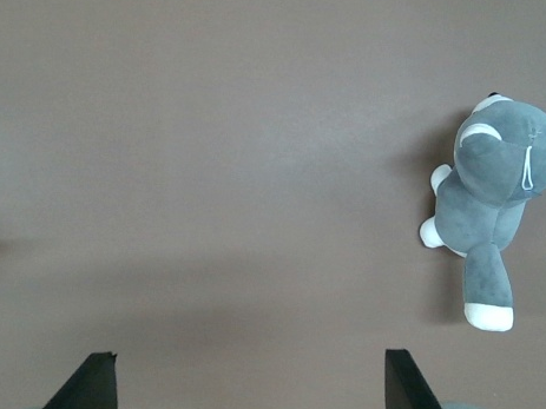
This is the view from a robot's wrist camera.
The spot at (106, 159) is at a depth of 61 centimeters.
The spot at (328, 369) appears at a camera distance of 63 centimeters.
The spot at (354, 44) and the spot at (131, 361) are 52 centimeters apart.
